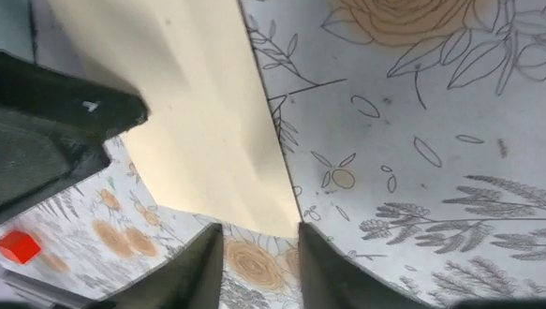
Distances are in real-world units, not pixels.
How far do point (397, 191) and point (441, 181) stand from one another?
0.055 ft

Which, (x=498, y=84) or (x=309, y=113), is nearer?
(x=498, y=84)

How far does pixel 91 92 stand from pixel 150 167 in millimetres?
56

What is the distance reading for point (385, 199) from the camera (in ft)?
0.500

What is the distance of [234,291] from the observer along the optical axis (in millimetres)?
261

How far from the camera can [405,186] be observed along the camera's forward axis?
0.144m

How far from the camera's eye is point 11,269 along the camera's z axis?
617mm

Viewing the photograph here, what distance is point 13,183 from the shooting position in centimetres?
13.0

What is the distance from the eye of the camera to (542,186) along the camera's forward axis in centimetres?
12.0

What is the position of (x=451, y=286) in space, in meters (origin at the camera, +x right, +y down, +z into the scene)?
(0.072, 0.053, 0.160)

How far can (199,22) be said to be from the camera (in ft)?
0.487

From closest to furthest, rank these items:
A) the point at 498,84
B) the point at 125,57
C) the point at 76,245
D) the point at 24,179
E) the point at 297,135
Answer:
the point at 498,84 < the point at 24,179 < the point at 297,135 < the point at 125,57 < the point at 76,245

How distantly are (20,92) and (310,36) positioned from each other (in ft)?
0.444

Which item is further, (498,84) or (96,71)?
(96,71)

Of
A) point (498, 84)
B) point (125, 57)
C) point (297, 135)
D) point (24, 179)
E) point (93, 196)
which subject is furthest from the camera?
point (93, 196)

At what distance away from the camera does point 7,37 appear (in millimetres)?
219

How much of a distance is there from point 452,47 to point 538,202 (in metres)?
0.055

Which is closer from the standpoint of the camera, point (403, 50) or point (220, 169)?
point (403, 50)

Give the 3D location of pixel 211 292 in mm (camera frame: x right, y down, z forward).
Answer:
(-15, 33, 93)

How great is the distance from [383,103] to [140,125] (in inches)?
4.69

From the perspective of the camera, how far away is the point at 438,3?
107 mm

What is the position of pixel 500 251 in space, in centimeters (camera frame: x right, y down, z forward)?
(7.9, 3.4, 13.9)
